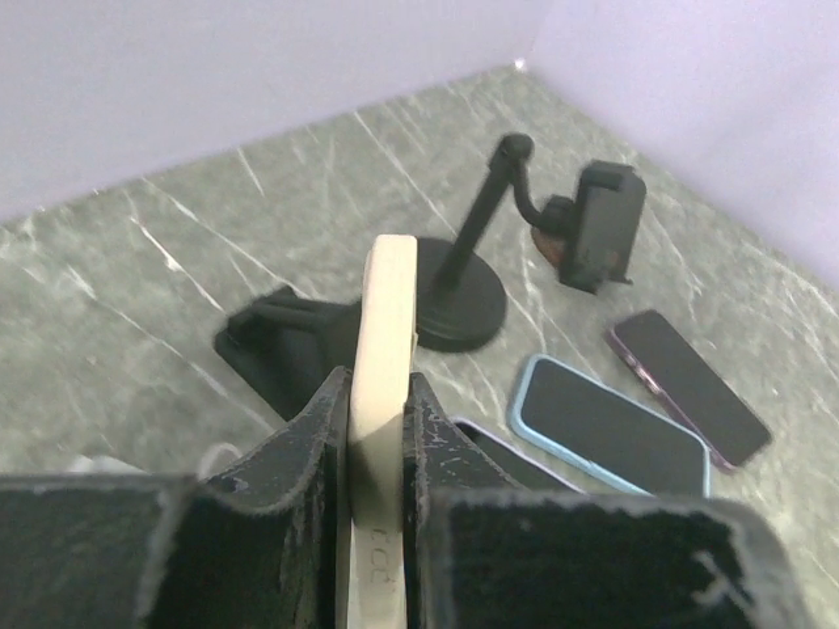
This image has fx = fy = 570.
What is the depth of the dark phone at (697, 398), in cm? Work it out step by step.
True size ≈ 14.4 cm
Opposite edges: (625, 320), (751, 457)
Apparent size = √((751 - 625)² + (457 - 320)²) = 186 px
Depth = focal length · true size / apparent size = 570 · 14.4 / 186 = 44.1 cm
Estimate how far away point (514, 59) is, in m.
0.812
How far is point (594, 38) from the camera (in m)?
0.773
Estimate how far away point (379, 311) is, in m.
0.130
